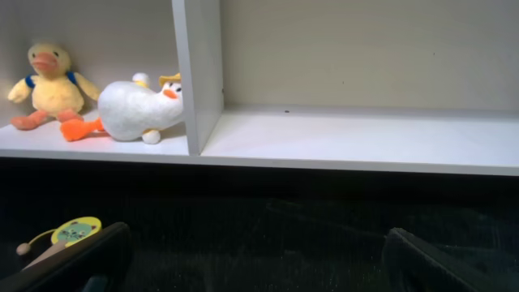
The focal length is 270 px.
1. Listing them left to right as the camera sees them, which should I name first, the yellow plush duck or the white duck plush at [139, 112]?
the yellow plush duck
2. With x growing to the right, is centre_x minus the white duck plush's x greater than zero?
yes
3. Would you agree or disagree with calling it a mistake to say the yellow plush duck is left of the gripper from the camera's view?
disagree
